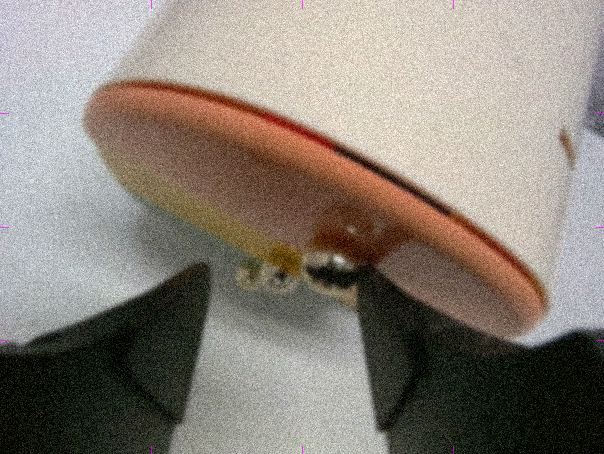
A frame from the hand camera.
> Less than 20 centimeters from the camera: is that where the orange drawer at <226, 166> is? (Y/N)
Y.
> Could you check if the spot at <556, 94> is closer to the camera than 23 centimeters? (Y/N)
Y.
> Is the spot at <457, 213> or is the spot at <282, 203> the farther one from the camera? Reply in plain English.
In terms of distance to the camera, between the spot at <457, 213> and the spot at <282, 203> the larger belongs to the spot at <282, 203>.
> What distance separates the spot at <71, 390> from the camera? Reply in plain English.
The spot at <71, 390> lies at roughly 5.9 centimeters from the camera.
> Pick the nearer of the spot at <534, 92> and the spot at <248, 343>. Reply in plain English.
Comparing how far the spot at <534, 92> and the spot at <248, 343> are from the camera, the nearer is the spot at <534, 92>.
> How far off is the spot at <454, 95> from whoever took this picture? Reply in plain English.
The photo places the spot at <454, 95> at a depth of 11.1 centimeters.
